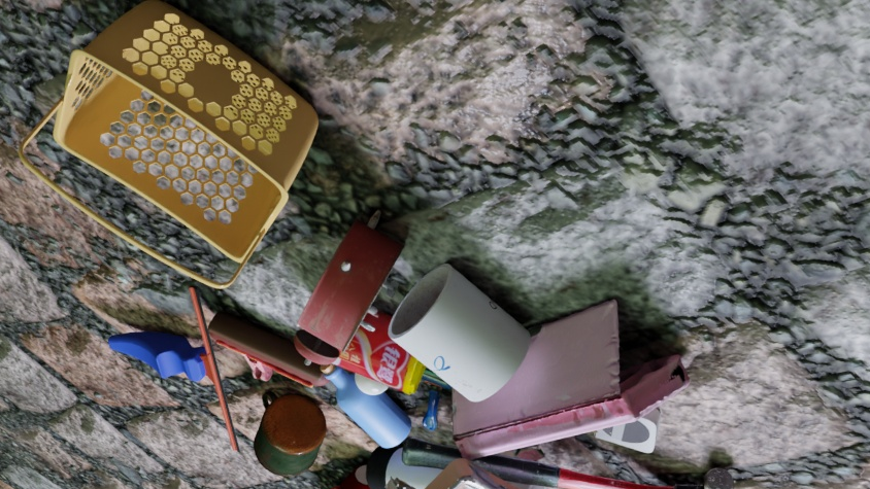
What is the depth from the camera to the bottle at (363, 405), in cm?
107.3
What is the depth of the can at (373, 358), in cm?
94.4
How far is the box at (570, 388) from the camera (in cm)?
86.9
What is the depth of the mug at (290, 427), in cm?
120.3
